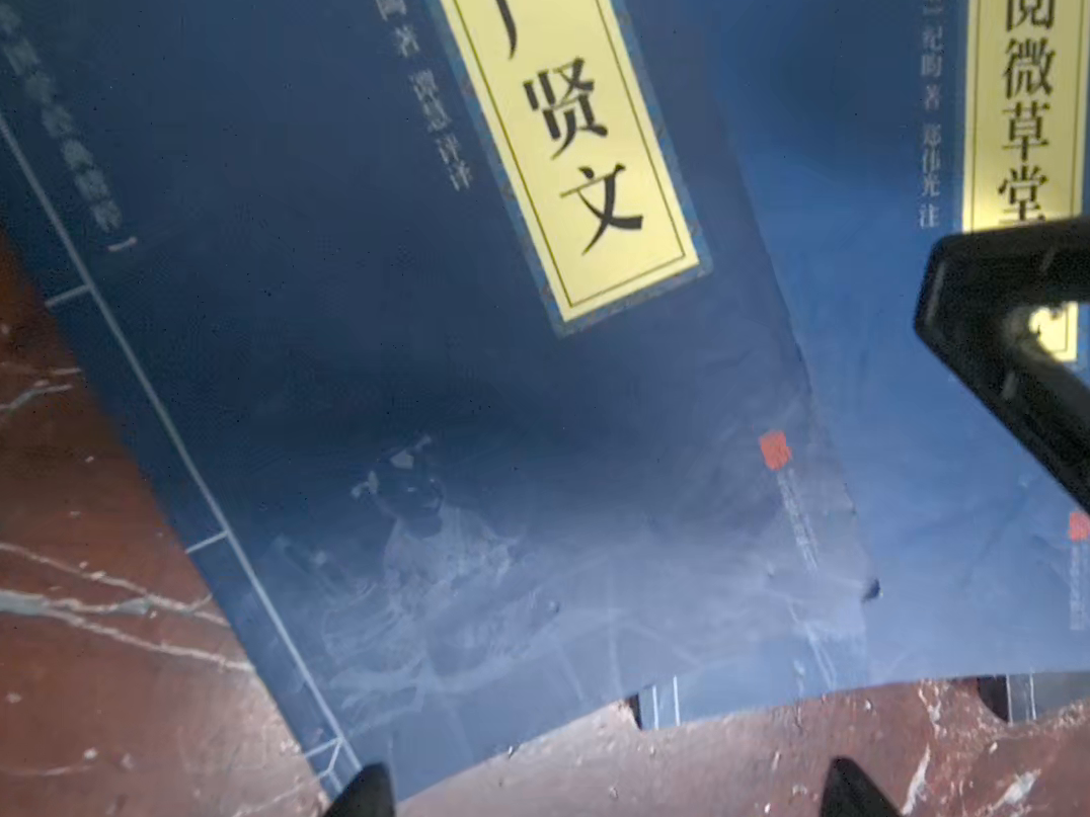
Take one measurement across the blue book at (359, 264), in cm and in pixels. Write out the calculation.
Actual size ~ 12.9 cm
Edges: (78, 357), (726, 144)
Size in pixels = sqrt((726 - 78)**2 + (357 - 144)**2) = 682 px
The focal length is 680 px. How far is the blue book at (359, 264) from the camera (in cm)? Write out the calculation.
Depth = focal length * actual size / size in pixels = 680 * 12.9 / 682 = 12.9 cm
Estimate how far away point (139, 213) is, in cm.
12.3
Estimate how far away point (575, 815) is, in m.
0.180
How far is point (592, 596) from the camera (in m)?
0.151
